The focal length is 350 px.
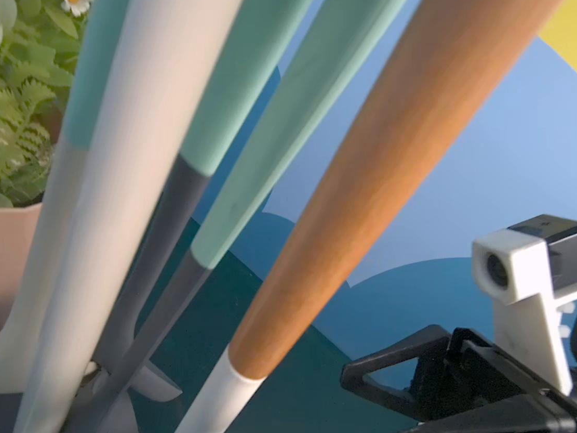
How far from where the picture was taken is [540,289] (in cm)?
17.6

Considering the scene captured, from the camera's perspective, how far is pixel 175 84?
0.077 meters

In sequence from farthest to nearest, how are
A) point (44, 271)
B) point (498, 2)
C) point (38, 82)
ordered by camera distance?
point (38, 82)
point (44, 271)
point (498, 2)

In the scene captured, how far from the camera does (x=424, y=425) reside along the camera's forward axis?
0.167m

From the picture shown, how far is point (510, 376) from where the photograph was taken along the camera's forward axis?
18.9cm

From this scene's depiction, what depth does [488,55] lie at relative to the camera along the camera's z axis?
5.7cm

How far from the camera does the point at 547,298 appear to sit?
17.7 cm

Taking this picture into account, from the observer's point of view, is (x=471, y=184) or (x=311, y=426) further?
(x=471, y=184)

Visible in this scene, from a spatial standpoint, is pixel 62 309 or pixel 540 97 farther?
pixel 540 97

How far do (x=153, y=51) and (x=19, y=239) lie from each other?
238mm

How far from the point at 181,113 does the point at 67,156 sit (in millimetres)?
58

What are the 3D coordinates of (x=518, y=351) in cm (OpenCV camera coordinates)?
(14.3, 7.9, 20.3)

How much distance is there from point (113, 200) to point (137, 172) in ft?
0.034

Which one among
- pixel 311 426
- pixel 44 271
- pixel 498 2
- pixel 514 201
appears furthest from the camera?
pixel 514 201

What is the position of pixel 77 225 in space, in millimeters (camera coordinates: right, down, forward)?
(-57, 3, 97)

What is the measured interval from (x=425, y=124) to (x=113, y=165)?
0.068 m

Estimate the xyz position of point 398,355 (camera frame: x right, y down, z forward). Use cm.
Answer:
(7.3, 8.8, 22.2)

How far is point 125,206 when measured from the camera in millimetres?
91

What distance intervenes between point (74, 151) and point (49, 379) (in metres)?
0.077

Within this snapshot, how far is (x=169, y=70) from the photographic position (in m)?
0.075

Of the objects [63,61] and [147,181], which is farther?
[63,61]

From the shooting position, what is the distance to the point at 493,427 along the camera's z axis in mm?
161

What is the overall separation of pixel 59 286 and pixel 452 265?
55.6 cm
